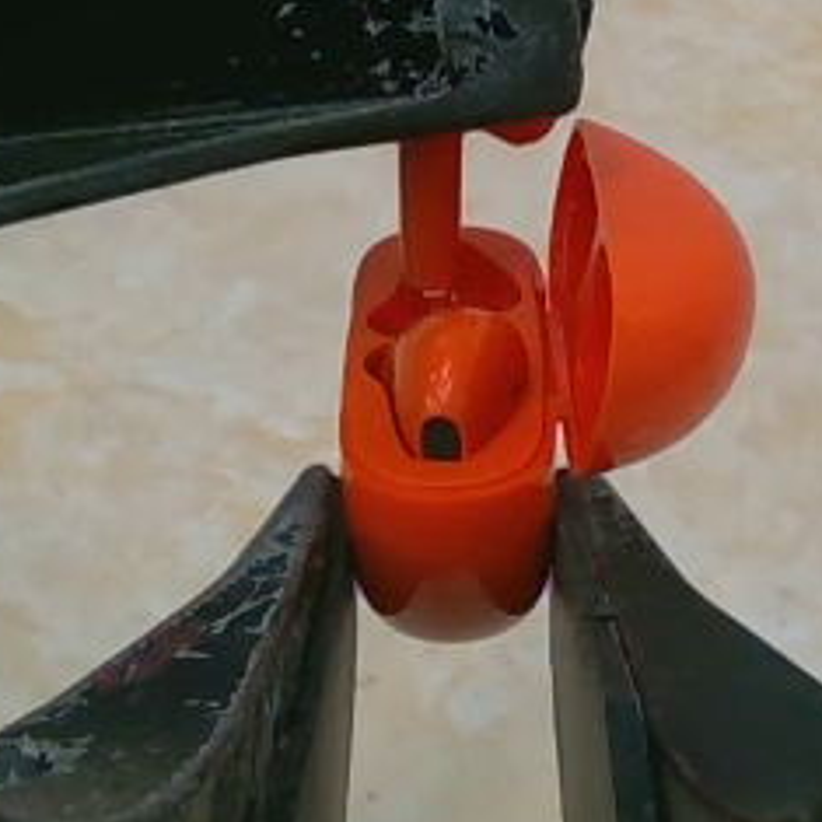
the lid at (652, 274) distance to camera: 122 millimeters.
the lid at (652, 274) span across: 21 millimeters.
